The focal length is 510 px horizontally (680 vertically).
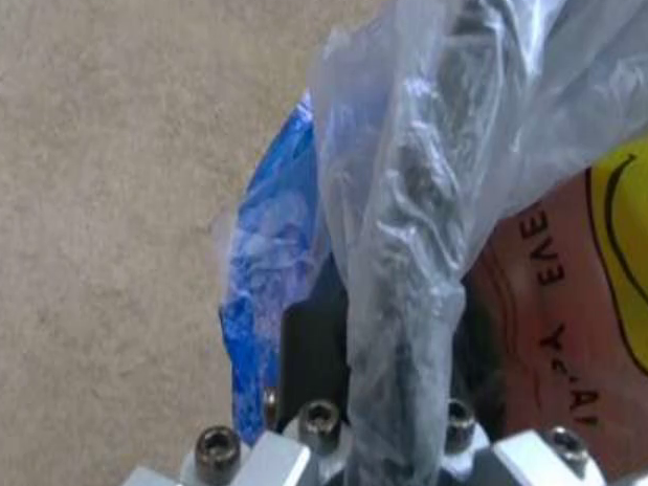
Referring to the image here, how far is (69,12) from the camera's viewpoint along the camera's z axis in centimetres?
55.3

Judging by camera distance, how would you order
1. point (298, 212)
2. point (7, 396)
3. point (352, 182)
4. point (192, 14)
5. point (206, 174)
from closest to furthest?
point (352, 182)
point (298, 212)
point (7, 396)
point (206, 174)
point (192, 14)

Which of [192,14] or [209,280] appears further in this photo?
[192,14]

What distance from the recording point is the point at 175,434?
0.390m

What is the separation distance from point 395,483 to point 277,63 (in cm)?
59.0

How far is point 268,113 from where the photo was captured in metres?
0.595

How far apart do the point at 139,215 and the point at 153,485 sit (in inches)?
16.42

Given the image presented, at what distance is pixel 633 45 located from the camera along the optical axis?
12.2 centimetres

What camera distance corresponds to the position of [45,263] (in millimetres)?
414

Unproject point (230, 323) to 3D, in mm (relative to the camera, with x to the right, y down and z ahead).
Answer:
(-31, 20, 168)

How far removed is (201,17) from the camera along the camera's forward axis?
629 mm

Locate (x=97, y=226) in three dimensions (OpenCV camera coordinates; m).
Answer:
(-0.199, -0.011, 0.448)

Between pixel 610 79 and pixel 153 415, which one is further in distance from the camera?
pixel 153 415

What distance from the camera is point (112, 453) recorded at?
366 millimetres

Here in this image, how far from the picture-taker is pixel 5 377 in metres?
0.362

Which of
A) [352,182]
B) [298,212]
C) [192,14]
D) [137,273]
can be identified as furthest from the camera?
[192,14]

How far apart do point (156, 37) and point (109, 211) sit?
197 millimetres

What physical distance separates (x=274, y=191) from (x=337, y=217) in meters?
0.052

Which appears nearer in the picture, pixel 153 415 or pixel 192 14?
pixel 153 415

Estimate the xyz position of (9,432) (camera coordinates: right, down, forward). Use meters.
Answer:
(-0.222, 0.100, 0.347)

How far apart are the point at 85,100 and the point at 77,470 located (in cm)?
28.1

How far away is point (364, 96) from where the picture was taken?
0.391 feet

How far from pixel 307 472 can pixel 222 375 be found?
1.167 feet
